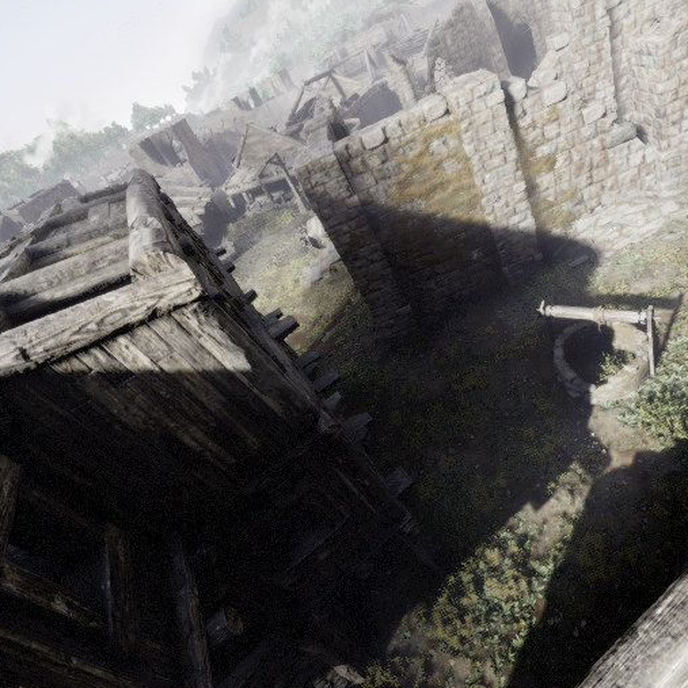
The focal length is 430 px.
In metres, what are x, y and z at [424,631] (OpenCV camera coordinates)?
(1.49, 5.19, 8.18)

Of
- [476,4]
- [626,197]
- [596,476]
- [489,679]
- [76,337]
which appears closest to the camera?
[76,337]

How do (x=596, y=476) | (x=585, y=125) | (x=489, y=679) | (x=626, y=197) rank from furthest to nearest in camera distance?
(x=626, y=197) → (x=585, y=125) → (x=596, y=476) → (x=489, y=679)

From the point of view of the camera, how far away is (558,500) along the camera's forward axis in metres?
8.54

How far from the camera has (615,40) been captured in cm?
1429

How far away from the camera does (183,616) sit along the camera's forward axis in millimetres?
4752

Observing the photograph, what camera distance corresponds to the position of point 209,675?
4.31m

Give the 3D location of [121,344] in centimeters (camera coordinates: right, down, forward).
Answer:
(-224, -2, 463)

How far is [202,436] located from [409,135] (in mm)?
10034

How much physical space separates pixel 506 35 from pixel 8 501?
32.9 metres

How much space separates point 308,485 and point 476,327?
9977 mm

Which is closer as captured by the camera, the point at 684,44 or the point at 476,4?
the point at 684,44

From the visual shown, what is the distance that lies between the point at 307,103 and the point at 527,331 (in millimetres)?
41823

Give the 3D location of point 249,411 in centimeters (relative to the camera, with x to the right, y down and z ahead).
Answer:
(-113, 80, 546)

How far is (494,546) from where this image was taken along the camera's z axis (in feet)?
28.6

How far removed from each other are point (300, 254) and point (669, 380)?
22.5 m

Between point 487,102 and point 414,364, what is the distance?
8.44 metres

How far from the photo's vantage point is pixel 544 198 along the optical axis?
12839mm

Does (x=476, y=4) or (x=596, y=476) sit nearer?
(x=596, y=476)

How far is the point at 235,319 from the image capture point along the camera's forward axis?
5594mm

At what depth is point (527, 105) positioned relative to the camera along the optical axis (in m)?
11.2

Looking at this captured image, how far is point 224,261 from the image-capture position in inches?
1285

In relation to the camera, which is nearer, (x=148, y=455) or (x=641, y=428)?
(x=148, y=455)
